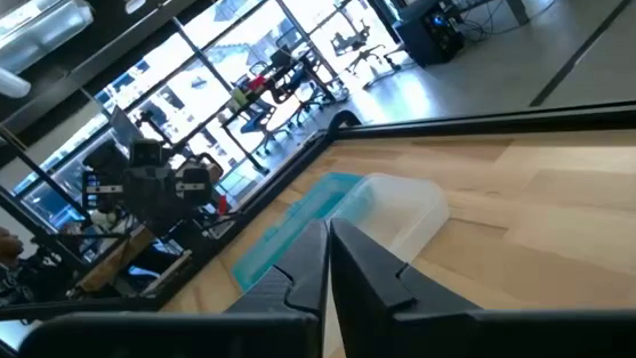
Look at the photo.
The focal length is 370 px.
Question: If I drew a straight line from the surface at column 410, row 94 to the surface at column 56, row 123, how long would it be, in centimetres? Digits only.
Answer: 325.7

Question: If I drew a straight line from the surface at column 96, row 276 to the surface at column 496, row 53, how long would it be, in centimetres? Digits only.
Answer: 281.8

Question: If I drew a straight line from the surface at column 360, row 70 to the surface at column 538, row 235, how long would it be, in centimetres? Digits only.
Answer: 382.2

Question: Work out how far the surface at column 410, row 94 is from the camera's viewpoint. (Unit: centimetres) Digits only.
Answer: 315.3

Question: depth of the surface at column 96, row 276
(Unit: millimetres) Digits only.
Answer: 1542

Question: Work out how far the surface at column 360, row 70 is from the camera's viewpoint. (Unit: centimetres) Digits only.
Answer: 391.8

